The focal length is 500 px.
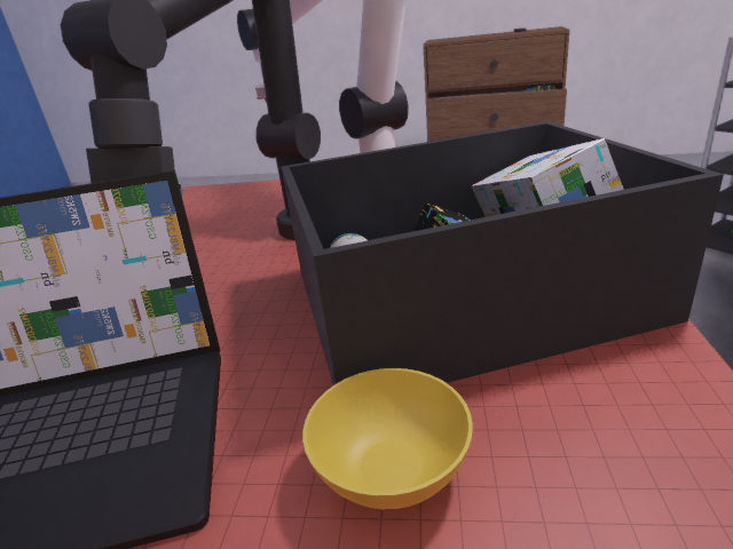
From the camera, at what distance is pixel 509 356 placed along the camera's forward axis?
512 millimetres

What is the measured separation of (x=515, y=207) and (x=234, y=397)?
1.312 feet

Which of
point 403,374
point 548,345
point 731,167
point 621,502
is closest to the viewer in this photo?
point 621,502

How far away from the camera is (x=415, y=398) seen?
1.481 feet

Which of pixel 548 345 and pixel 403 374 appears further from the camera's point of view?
pixel 548 345

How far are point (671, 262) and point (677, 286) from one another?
3.5 centimetres

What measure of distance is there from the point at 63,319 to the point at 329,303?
0.316m

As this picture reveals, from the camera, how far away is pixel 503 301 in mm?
478

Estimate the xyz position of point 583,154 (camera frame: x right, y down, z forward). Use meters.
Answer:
(0.243, -0.134, 0.554)

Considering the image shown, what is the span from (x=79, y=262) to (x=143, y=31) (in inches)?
10.25

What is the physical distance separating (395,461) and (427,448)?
3.0 centimetres

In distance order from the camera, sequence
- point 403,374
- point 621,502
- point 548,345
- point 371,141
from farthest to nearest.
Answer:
point 371,141
point 548,345
point 403,374
point 621,502

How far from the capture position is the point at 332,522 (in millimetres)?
383

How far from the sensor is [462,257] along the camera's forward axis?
44.5 centimetres

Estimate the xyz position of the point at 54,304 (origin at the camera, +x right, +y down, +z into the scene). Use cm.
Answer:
(-33.6, 3.3, 53.3)

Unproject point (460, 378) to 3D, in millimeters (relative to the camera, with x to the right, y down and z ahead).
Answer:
(97, 107, 509)

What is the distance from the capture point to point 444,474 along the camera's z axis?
1.142ft

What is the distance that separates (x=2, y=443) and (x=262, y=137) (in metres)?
0.542

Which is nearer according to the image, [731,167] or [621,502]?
[621,502]

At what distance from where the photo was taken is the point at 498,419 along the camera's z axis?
0.457m

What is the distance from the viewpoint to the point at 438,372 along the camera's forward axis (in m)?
0.498

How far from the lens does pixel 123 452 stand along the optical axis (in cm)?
45.4
